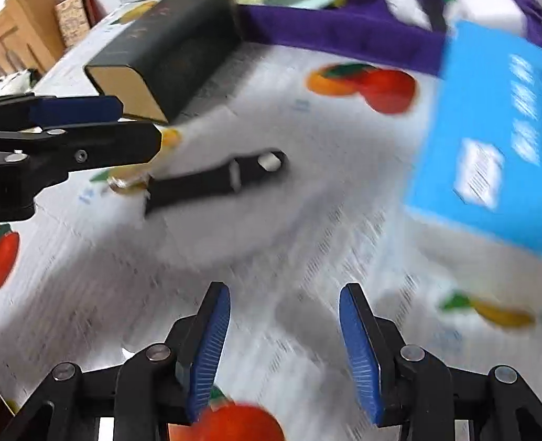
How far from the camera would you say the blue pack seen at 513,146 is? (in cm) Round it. 10 cm
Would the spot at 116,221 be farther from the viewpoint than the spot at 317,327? yes
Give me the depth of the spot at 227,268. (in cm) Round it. 17 cm
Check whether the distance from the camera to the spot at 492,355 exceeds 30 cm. no
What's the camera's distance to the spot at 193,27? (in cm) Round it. 21 cm
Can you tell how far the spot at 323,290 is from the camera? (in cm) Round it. 15 cm
